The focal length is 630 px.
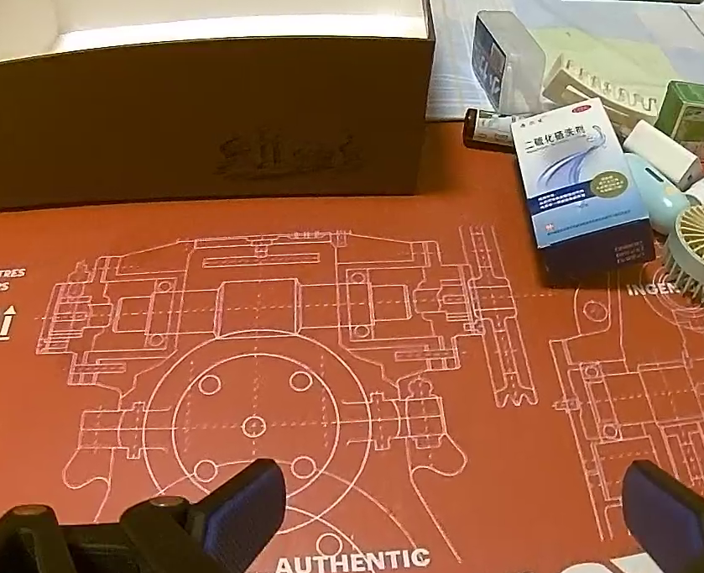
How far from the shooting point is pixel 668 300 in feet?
1.15

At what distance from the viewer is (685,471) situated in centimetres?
27.8

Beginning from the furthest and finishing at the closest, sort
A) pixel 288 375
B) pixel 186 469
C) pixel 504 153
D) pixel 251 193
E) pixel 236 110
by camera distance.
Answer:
pixel 504 153 → pixel 251 193 → pixel 236 110 → pixel 288 375 → pixel 186 469

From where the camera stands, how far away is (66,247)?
38.1 centimetres

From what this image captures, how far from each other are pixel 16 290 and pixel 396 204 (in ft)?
0.83

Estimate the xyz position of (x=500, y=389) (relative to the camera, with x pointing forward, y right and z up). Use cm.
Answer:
(31.4, 7.6, -5.3)

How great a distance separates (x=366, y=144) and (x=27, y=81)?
213 millimetres

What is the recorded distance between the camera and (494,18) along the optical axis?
1.497 ft

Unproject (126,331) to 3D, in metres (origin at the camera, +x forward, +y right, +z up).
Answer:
(0.340, -0.129, -0.024)

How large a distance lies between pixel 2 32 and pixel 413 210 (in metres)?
0.38

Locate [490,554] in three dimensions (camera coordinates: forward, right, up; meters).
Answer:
(0.259, 0.060, -0.121)

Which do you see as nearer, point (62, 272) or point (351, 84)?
point (351, 84)

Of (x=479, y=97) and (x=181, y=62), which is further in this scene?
(x=479, y=97)

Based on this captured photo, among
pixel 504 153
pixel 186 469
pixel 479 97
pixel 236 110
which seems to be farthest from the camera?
pixel 479 97

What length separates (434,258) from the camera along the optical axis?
1.223ft

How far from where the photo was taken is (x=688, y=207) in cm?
36.2

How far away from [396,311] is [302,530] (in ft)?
0.44

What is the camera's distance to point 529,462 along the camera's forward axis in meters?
0.29

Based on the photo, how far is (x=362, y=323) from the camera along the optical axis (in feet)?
1.12

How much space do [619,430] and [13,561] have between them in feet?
0.95

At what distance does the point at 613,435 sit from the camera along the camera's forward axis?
0.29 metres

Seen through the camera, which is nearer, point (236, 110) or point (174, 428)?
point (174, 428)

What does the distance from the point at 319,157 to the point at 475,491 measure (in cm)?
21.6
